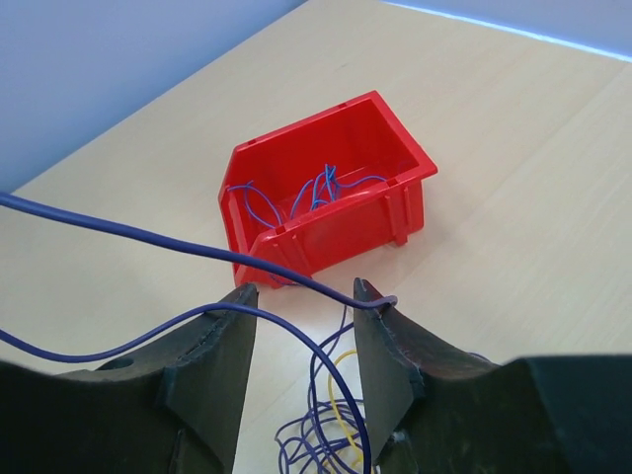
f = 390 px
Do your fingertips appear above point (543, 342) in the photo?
yes
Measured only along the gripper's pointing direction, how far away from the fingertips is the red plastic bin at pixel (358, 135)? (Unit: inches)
9.2 in
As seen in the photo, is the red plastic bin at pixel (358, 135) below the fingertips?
no
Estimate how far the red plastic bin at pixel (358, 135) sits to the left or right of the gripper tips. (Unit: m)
right by 0.046 m
